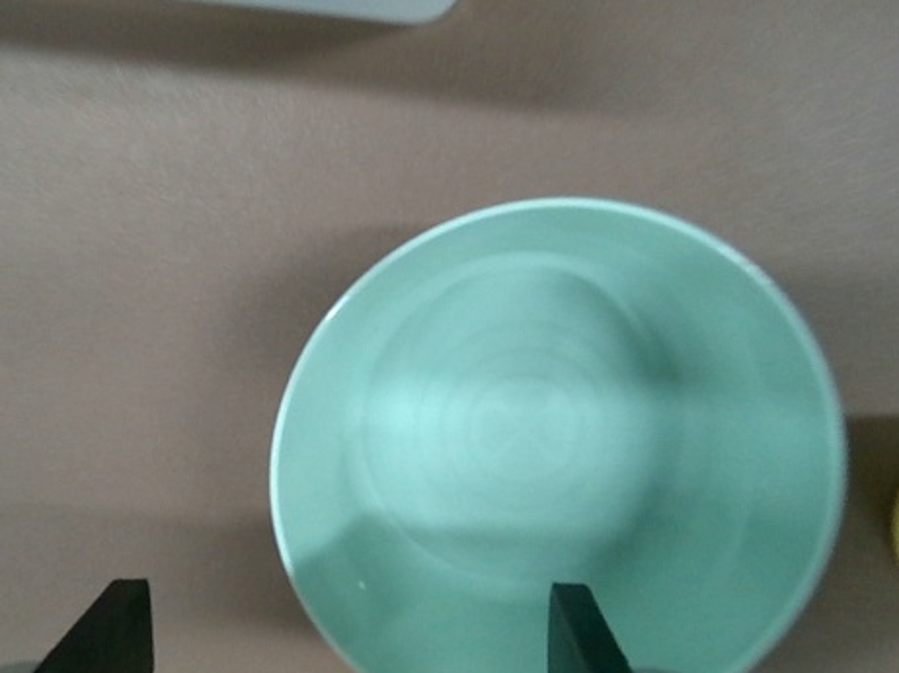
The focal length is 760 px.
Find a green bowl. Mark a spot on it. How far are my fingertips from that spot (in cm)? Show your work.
Where the fingertips would meet: pixel (348, 635), depth ~ 16.4 cm
Green bowl: pixel (556, 459), depth ~ 20.3 cm
Forward = object depth - fingertip depth = 20.3 - 16.4 = 3.9 cm
Right of the fingertips ~ 5.3 cm
Down from the fingertips ~ -3.3 cm
Straight-line distance = sqrt(forward**2 + right**2 + down**2) = sqrt(3.9**2 + 5.3**2 + (-3.3)**2) = 7.4 cm
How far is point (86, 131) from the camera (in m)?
0.187
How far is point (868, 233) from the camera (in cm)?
19.4
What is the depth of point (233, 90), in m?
0.185
